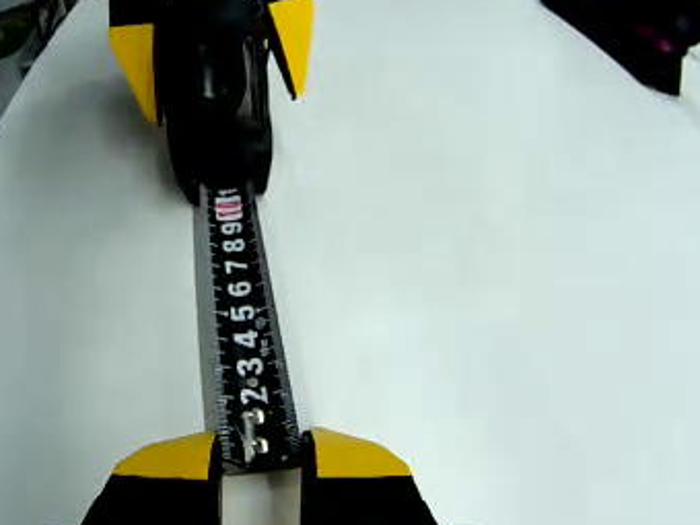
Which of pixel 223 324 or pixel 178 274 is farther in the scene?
pixel 178 274

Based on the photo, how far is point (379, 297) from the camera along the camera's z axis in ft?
0.56

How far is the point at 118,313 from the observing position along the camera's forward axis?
0.15 metres

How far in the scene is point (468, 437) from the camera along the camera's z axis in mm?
143

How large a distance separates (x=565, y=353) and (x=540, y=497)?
0.06 m

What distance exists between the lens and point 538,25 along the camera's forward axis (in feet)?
1.28

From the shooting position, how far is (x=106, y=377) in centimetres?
13.4

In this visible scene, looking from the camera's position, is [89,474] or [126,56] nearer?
[89,474]

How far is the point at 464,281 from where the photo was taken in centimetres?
18.2

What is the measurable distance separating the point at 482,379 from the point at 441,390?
0.02 meters

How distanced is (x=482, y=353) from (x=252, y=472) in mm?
95

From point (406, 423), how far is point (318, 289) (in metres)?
0.06

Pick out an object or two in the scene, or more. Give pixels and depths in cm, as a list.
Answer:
- blade (231, 322): 14.3 cm

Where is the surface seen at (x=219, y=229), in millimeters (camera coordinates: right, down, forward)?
(-52, -13, 167)

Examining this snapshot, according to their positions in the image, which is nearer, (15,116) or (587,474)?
(587,474)

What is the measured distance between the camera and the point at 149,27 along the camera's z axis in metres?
0.15

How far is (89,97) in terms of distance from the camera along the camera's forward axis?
23.2cm

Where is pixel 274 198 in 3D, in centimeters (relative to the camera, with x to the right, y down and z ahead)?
(-3.4, -2.9, 19.6)
